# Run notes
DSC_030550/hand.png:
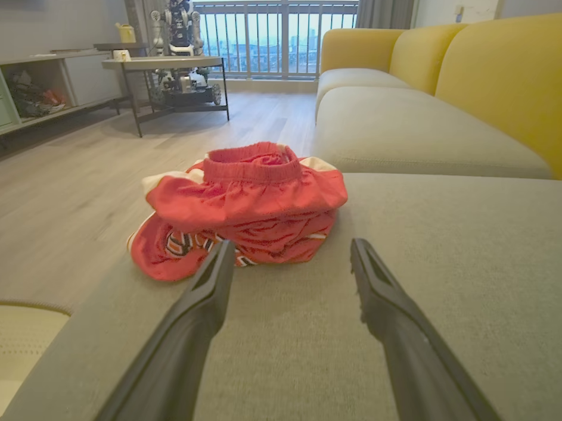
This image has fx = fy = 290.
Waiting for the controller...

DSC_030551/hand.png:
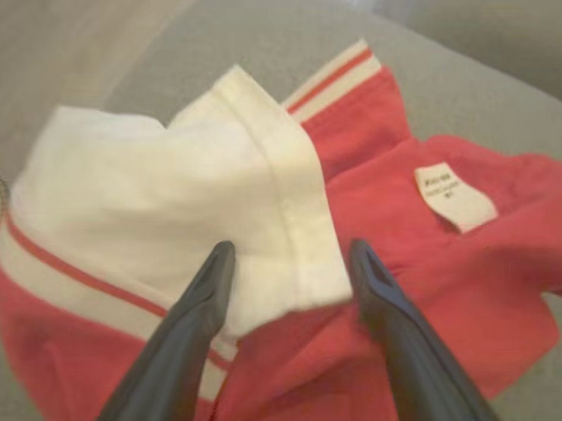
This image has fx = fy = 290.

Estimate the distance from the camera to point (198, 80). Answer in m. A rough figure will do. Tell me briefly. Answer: Along the camera's viewing axis, point (198, 80) is 0.2 m out.
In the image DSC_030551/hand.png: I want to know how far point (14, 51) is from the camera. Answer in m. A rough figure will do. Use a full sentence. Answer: The distance from the camera to point (14, 51) comes out to 0.6 m.
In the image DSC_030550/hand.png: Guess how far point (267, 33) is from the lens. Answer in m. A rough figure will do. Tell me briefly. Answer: Judging by eye, point (267, 33) is 3.7 m from the camera.
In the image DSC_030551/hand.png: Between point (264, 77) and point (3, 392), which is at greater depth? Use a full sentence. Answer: Of the two, point (264, 77) and point (3, 392), the farther is point (264, 77).
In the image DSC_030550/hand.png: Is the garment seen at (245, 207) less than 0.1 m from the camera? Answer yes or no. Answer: no
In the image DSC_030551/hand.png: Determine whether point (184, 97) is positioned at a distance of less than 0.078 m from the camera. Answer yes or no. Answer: no
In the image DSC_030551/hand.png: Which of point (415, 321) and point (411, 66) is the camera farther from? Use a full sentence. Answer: When point (415, 321) and point (411, 66) are compared by camera distance, the farther is point (411, 66).
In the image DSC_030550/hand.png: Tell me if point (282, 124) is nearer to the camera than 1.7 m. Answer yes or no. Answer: no
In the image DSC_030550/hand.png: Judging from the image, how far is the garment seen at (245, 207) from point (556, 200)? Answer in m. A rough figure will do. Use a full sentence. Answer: The 3D distance between the garment seen at (245, 207) and point (556, 200) comes to 0.4 m.
